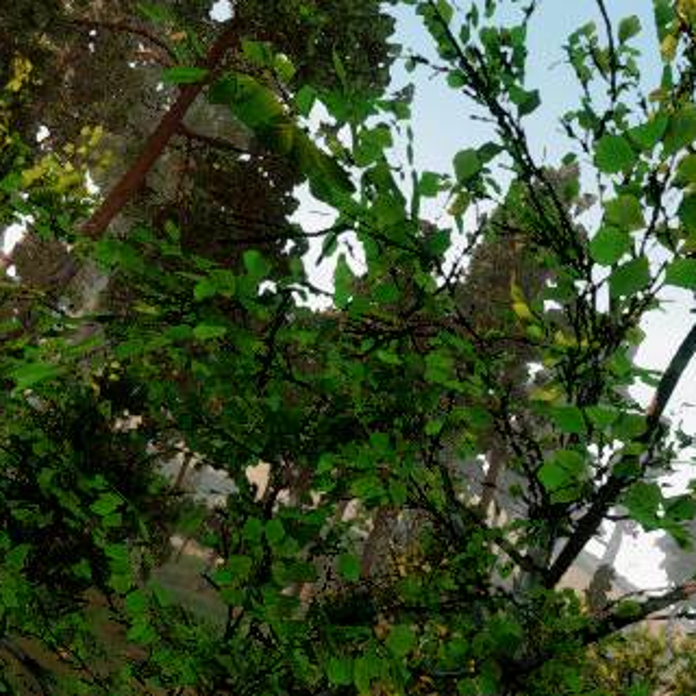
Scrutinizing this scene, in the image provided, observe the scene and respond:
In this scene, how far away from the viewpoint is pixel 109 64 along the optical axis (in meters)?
53.7

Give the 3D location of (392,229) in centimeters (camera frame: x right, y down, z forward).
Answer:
(30, -83, 492)

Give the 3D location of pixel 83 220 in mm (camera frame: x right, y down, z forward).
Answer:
(-29210, -14016, 74693)

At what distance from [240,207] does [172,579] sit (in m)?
28.5

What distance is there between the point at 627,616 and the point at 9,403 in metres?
6.67

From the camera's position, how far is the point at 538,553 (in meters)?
7.73

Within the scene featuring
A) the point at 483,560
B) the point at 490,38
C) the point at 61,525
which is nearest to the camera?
the point at 483,560

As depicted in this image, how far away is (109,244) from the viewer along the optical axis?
6518 millimetres

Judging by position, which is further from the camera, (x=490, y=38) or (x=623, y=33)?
(x=490, y=38)

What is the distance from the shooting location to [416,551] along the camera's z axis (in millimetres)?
35487

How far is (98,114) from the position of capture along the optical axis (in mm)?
53000

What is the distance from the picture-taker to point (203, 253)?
38.4 metres

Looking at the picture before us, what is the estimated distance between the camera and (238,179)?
42988mm

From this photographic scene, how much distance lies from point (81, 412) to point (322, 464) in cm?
1231

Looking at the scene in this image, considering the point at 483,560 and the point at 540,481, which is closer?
the point at 483,560

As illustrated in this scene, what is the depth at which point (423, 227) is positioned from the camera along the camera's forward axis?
64.7 meters

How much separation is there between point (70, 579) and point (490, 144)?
14417 mm

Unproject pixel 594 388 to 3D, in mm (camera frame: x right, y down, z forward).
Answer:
(2851, 468, 8343)

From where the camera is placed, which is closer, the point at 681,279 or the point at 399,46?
the point at 681,279

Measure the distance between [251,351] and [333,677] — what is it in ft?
9.68

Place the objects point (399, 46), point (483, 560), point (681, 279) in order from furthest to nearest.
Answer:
point (399, 46), point (483, 560), point (681, 279)

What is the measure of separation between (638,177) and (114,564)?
7.34 metres

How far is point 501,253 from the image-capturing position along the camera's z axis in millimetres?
66842
